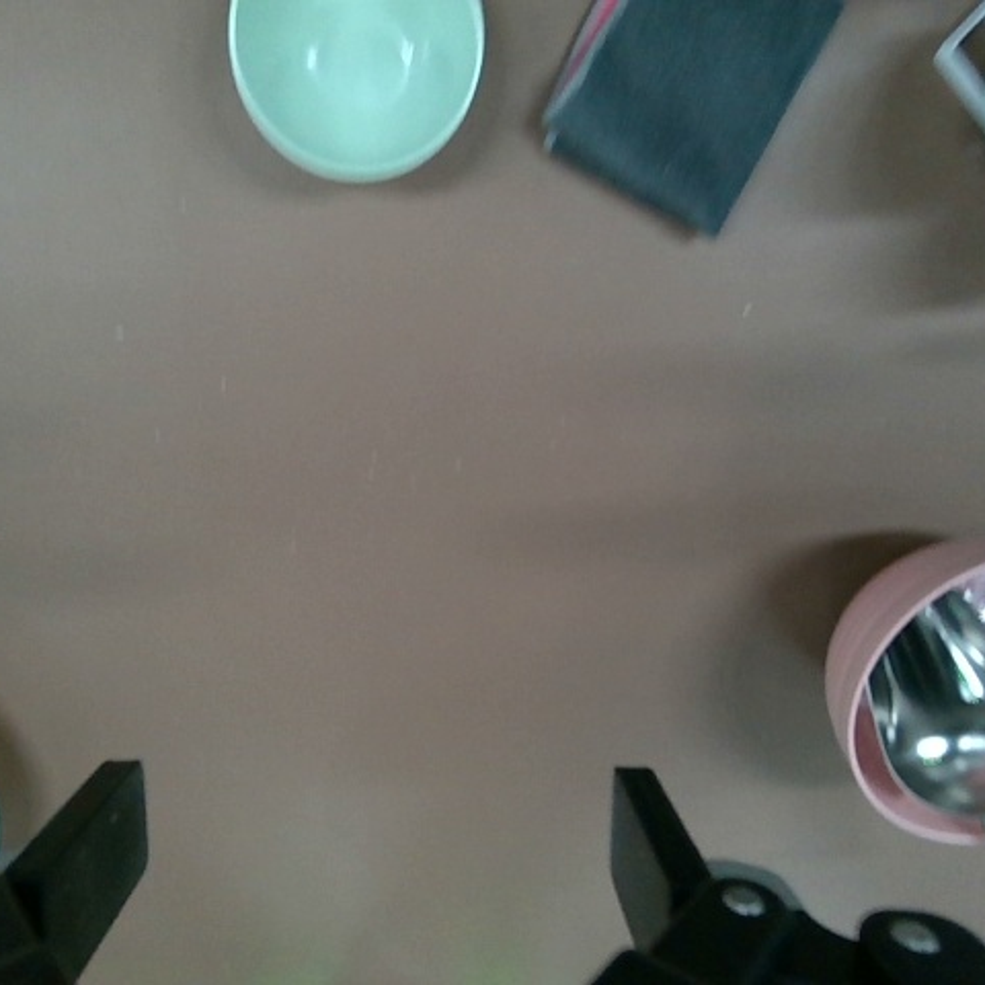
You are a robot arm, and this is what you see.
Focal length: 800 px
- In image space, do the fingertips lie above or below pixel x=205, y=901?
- Above
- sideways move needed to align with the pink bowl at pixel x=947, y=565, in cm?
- Right by 30.9 cm
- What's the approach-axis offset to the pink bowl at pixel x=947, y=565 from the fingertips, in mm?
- 291 mm
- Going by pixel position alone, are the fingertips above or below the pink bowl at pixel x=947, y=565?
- Below
